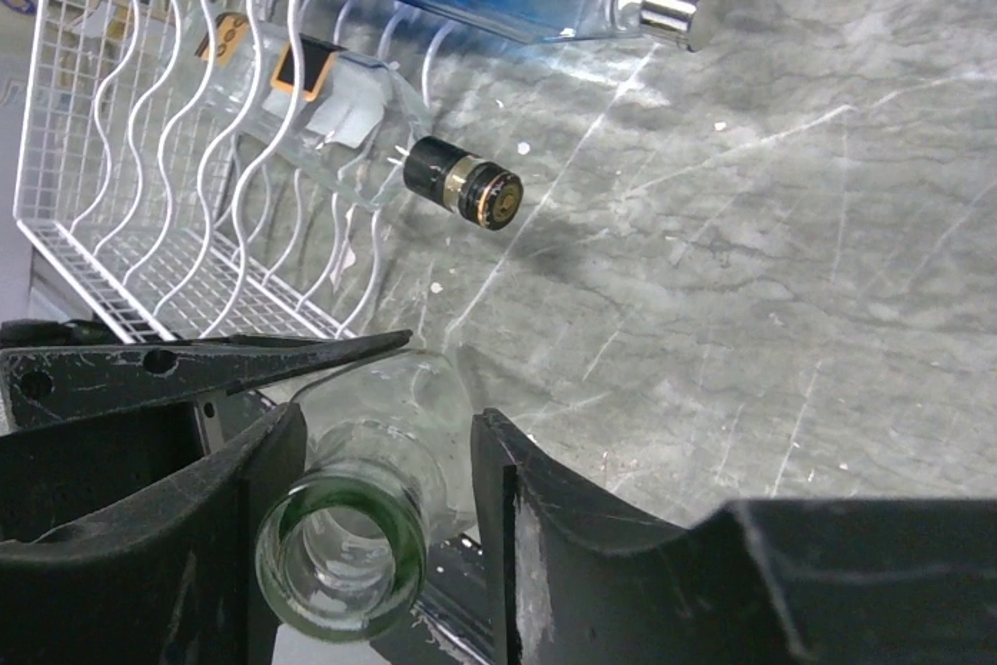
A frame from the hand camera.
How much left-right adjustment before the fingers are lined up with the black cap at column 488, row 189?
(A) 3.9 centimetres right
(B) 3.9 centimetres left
(A)
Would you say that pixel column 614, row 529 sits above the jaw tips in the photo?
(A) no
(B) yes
(A)
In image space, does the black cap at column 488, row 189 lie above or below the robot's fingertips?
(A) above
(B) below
(A)
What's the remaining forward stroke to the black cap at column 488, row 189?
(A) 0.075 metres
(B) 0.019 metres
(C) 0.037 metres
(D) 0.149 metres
(D)
